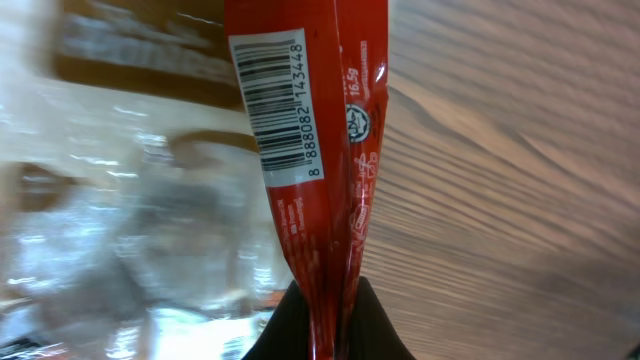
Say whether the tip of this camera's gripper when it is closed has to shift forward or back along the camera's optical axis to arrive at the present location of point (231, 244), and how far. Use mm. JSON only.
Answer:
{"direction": "forward", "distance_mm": 51}

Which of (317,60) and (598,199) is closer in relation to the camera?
(317,60)

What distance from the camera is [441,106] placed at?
15.4cm

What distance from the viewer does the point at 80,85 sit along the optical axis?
0.114 meters

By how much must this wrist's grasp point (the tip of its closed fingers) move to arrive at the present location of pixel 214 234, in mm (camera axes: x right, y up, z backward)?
(-46, 10, -48)

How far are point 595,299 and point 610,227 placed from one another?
0.065 metres

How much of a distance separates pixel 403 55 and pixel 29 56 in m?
0.140

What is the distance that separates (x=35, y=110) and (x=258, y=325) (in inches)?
5.21

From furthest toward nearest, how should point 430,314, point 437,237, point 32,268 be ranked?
1. point 430,314
2. point 437,237
3. point 32,268

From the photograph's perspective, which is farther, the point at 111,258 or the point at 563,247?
the point at 563,247

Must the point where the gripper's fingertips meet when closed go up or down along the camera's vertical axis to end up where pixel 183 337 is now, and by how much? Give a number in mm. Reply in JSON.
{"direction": "down", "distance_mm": 44}

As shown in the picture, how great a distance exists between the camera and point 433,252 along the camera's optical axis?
0.193 metres

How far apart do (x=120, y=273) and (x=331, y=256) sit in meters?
0.118

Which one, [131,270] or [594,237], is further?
[594,237]

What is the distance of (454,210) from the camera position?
18.2 centimetres

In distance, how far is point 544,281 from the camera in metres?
0.217

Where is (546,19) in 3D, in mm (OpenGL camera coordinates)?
(101, 72, -143)

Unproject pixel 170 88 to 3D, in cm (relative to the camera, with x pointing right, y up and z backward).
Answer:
(-5.5, 3.4, -11.9)

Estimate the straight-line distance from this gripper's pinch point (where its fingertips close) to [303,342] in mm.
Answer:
30

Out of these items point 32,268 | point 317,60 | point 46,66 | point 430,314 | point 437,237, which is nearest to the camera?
point 317,60

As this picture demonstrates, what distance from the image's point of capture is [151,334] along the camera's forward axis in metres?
0.156

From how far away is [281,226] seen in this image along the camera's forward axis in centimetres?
7.1

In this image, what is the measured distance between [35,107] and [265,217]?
94mm

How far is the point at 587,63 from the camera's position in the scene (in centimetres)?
15.5

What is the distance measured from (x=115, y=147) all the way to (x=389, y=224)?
0.442 feet

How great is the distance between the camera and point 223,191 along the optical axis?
5.40 inches

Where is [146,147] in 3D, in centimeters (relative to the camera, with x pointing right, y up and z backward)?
(-6.7, 1.3, -12.5)
